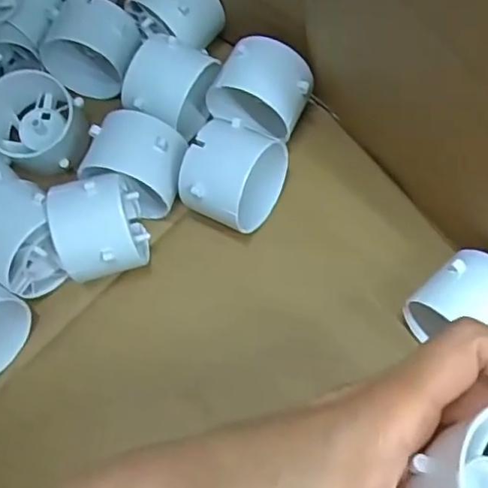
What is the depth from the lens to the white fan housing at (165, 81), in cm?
32.1
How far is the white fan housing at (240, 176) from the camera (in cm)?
29.6
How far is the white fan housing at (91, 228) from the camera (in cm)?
29.2
